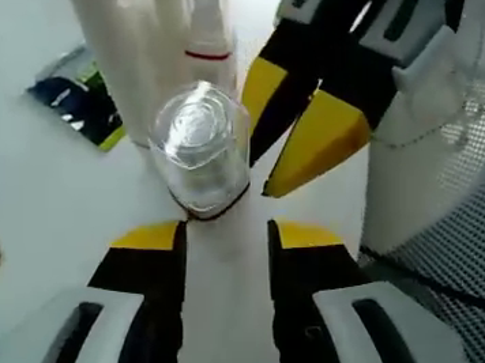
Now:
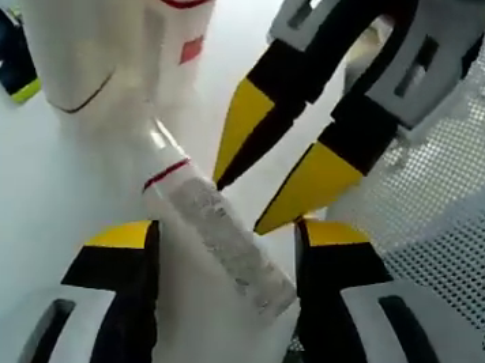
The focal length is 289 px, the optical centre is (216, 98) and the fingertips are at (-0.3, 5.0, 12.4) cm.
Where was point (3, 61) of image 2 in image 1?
[84, 120]
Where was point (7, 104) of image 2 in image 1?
[94, 153]
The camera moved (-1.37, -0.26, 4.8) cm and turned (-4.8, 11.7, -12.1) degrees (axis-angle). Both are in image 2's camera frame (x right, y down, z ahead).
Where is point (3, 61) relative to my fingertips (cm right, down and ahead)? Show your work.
In image 1: (84, 120)
Lens distortion: too large to triangulate
Estimated depth ≈ 16.4 cm
Right of the camera ≈ -15.3 cm
Down from the camera ≈ -2.6 cm
From the fingertips = (right, down, depth) − fingertips = (-15.3, -2.6, 16.4) − (-0.3, 5.0, 12.4) = (-15.0, -7.6, 4.0) cm
Between the fingers? no
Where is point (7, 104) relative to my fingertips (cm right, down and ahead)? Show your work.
In image 1: (94, 153)
Lens distortion: too large to triangulate
Estimated depth ≈ 14.9 cm
Right of the camera ≈ -13.4 cm
Down from the camera ≈ 0.4 cm
From the fingertips = (right, down, depth) − fingertips = (-13.4, 0.4, 14.9) − (-0.3, 5.0, 12.4) = (-13.1, -4.6, 2.5) cm
Between the fingers? no
